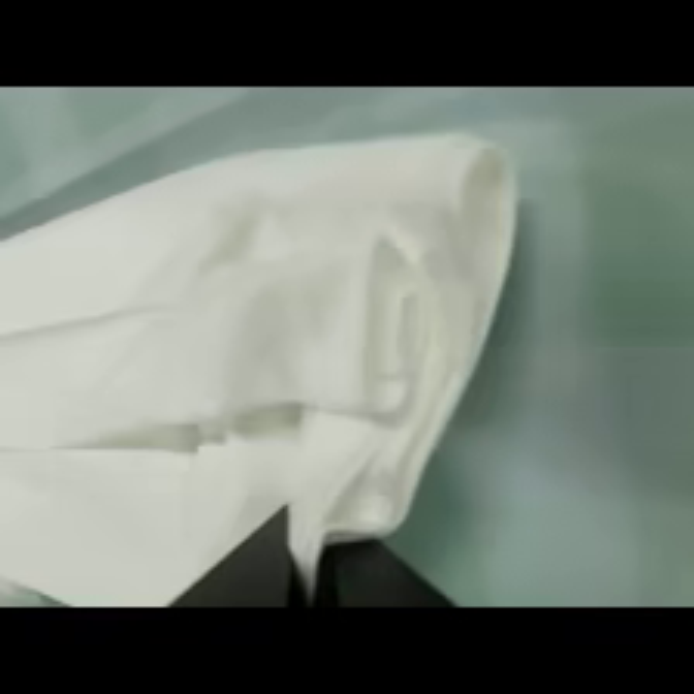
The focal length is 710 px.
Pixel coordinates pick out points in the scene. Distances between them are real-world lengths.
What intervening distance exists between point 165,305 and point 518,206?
0.356 feet

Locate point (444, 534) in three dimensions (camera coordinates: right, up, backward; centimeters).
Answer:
(3.8, -4.0, -19.0)

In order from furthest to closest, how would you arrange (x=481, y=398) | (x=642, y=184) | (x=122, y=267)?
(x=122, y=267), (x=481, y=398), (x=642, y=184)

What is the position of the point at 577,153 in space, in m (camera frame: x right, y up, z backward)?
(0.052, 0.044, -0.134)

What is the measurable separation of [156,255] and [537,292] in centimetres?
11.3

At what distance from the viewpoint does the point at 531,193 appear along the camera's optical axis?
143 millimetres

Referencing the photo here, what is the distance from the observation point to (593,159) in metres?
0.13

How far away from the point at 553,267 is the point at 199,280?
9.8 centimetres

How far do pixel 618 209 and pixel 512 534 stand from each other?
8.2cm

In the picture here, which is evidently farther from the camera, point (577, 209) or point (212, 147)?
point (212, 147)

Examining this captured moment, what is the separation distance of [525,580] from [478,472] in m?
0.03

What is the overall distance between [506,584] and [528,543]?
0.01m

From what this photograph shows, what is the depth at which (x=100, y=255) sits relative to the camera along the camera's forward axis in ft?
0.75

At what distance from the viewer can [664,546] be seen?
150 millimetres

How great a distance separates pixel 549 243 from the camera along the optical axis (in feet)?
0.47

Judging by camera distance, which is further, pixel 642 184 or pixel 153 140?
pixel 153 140

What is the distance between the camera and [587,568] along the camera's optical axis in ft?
0.54

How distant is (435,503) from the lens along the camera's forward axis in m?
0.19

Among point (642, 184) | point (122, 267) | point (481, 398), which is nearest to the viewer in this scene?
point (642, 184)

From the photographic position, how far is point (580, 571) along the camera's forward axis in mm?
166

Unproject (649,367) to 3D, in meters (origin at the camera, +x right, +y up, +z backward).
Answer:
(0.068, 0.004, -0.139)

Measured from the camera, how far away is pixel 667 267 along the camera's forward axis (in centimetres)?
13.1

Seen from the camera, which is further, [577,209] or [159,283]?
[159,283]
